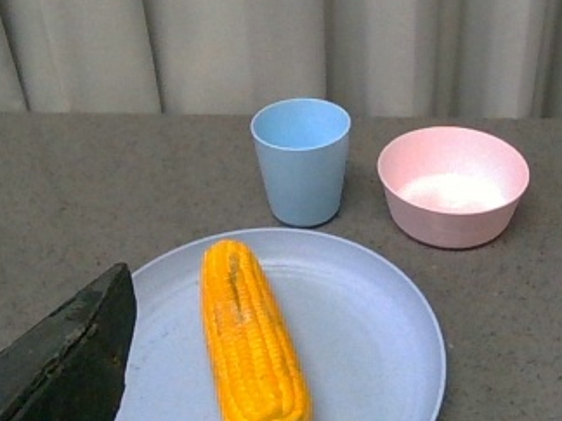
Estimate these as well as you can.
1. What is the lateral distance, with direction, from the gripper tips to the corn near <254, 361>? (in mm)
left 61 mm
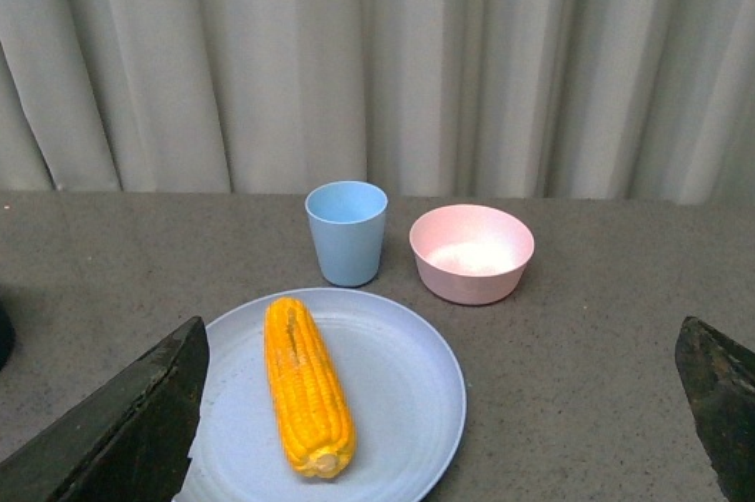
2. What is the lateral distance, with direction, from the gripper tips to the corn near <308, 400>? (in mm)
left 58 mm
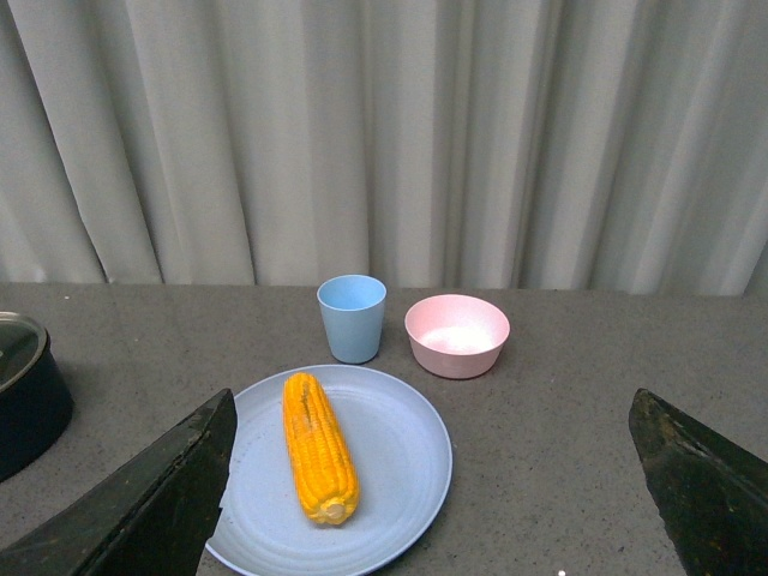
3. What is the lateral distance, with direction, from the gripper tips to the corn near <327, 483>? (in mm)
left 52 mm
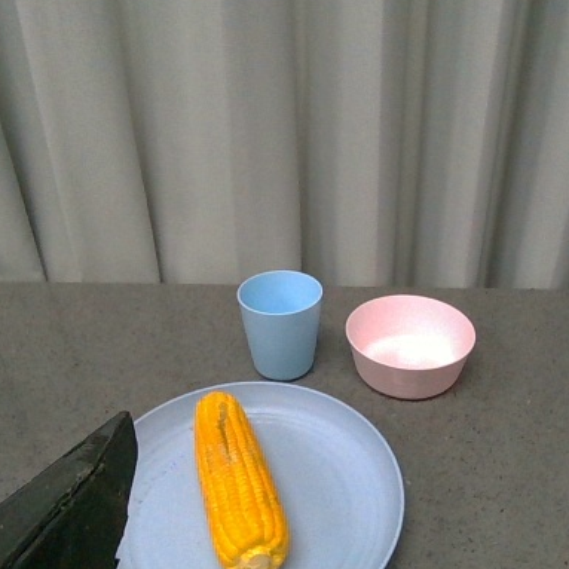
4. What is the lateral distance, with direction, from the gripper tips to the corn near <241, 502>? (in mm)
left 58 mm
